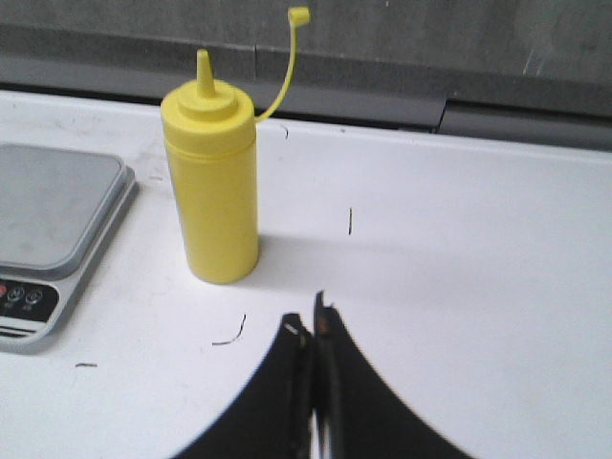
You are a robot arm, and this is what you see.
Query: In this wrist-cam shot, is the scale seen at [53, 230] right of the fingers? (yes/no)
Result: no
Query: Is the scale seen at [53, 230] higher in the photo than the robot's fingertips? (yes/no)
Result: yes
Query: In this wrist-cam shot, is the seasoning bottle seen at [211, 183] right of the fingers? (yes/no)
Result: no
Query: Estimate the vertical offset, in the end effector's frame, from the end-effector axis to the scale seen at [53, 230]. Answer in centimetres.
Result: down by 7.6 centimetres
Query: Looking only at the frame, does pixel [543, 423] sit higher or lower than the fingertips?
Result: lower
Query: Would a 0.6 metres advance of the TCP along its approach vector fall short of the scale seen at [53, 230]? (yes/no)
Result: no
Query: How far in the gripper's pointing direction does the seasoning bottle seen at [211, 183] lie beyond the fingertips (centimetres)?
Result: 21.1 centimetres
